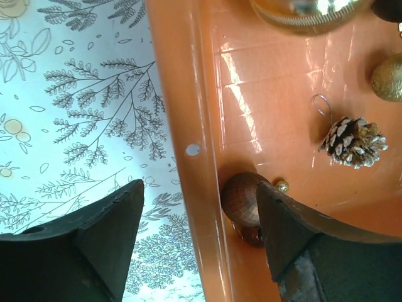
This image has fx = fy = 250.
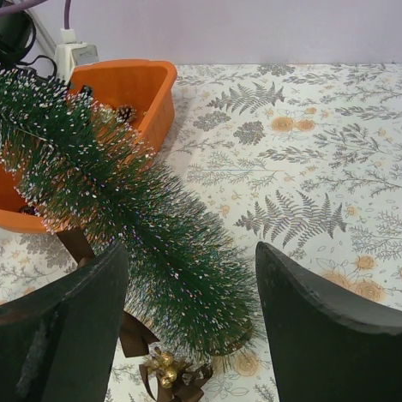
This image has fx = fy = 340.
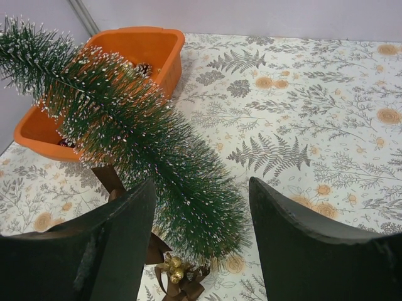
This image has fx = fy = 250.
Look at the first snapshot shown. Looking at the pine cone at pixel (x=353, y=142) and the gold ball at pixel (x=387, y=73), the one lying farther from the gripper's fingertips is the gold ball.
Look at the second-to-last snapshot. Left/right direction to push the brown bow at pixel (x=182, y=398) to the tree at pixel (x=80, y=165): left.
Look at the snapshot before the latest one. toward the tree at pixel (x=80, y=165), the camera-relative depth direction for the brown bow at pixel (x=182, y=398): closer
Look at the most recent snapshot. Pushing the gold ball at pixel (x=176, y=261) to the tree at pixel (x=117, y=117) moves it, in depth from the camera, closer
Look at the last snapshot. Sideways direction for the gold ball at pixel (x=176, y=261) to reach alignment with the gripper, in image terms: right.
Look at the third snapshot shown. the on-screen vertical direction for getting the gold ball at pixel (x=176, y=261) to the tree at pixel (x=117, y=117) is up
